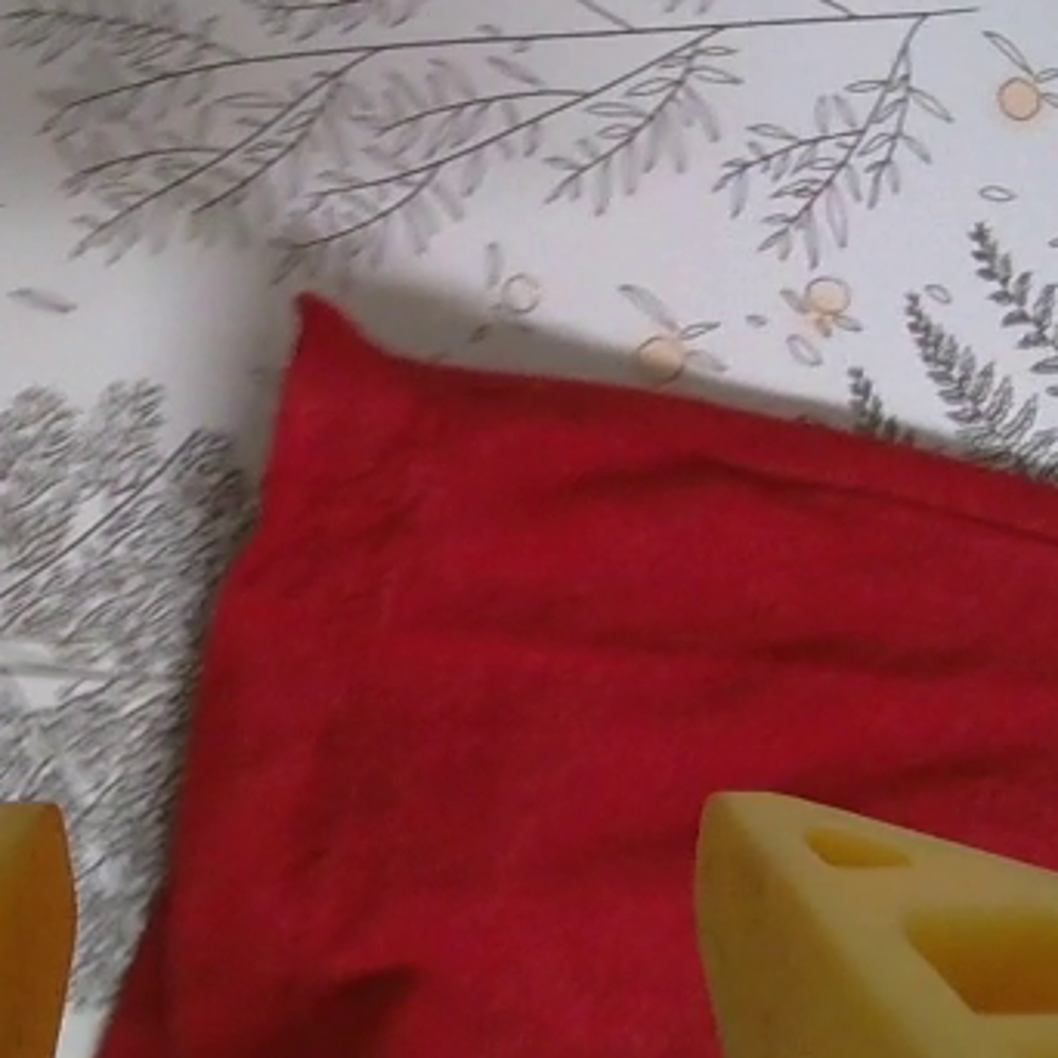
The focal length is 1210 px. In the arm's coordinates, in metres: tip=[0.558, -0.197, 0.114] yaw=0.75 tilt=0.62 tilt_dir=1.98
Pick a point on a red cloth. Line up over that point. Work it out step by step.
Red cloth: pixel (527, 617)
Spot straight below the gripper: (247, 717)
Gap right in the picture ≈ 0.043 m
Gap up in the picture ≈ 0.014 m
Picture right, in the arm's axes = (cos(yaw), sin(yaw)) = (cos(0.75), sin(0.75)) = (0.732, 0.682)
Picture up, in the arm's axes = (-sin(yaw), cos(yaw)) = (-0.682, 0.732)
Move = gap right · picture right + gap up · picture up = 0.043 · (0.732, 0.682) + 0.014 · (-0.682, 0.732) = (0.022, 0.040) m
New position = tip + move = (0.558, -0.197) + (0.022, 0.040) = (0.580, -0.157) m
Length of the move = √(0.022² + 0.040²) = 0.046 m
Lined up already (within 0.02 m)? 0.046 ≥ 0.02, so no
